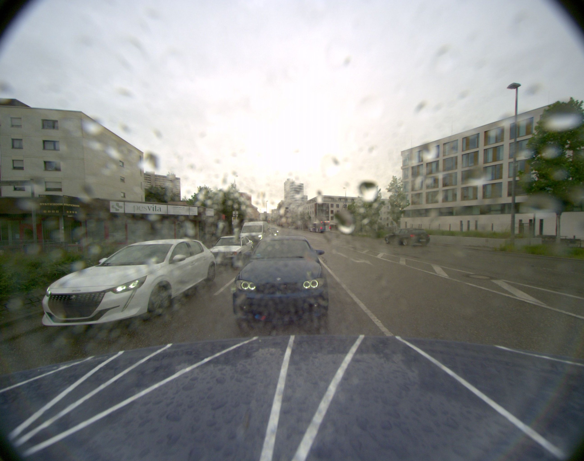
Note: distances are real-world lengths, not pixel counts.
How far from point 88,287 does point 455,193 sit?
54340 mm

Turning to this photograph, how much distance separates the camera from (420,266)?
868cm

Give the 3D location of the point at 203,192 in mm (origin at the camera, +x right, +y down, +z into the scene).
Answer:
(-19482, -8667, 44332)

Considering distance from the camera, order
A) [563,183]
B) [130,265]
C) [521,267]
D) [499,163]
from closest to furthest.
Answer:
[130,265] → [521,267] → [563,183] → [499,163]

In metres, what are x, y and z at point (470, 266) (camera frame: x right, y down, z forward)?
(7.33, 1.39, 8.50)

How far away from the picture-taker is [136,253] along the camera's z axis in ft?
15.9

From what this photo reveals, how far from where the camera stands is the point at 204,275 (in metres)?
5.96

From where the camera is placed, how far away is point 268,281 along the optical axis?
11.6ft

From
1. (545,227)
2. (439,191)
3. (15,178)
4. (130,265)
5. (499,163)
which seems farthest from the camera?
(439,191)

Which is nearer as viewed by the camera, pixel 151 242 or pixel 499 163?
pixel 151 242

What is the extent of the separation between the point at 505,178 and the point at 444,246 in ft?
111

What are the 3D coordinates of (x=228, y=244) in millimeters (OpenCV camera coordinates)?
(-3727, 671, 11778)

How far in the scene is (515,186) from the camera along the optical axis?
12.5 meters

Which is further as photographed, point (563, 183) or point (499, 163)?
point (499, 163)

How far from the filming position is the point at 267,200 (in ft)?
213

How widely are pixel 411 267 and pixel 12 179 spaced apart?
45.8m

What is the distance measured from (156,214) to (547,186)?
1010 inches

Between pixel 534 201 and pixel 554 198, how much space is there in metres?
0.92

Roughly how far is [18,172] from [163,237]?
26345 millimetres

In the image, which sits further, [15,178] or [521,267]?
[15,178]

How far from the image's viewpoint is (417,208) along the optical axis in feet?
159

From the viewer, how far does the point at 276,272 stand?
392cm

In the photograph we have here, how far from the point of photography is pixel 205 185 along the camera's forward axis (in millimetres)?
45257
